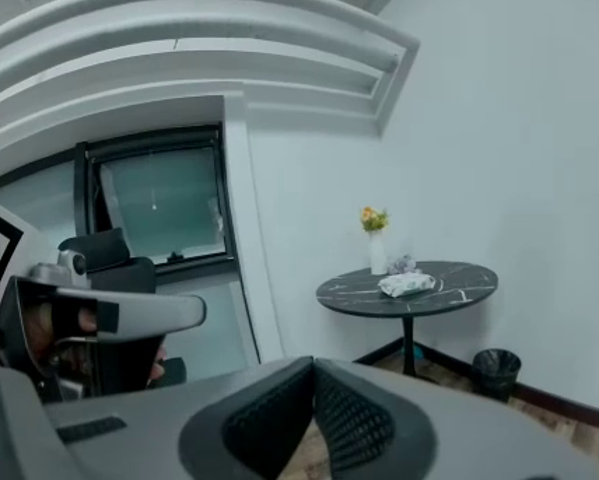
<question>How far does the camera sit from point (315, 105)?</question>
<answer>127 cm</answer>
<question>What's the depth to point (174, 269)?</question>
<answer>121 cm</answer>
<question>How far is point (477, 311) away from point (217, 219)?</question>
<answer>175 cm</answer>
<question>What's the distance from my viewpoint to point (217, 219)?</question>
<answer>149 cm</answer>
